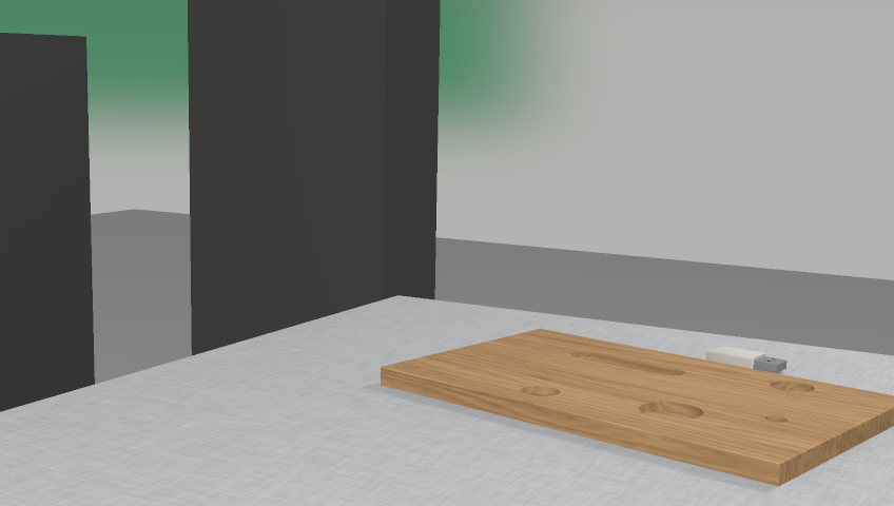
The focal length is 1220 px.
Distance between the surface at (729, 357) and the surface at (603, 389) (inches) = 4.3
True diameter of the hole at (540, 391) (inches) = 0.7
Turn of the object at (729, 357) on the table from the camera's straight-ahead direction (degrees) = 52
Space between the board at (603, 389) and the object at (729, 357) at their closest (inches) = 1.0
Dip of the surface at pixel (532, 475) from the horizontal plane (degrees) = 0
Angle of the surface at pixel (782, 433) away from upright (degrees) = 90
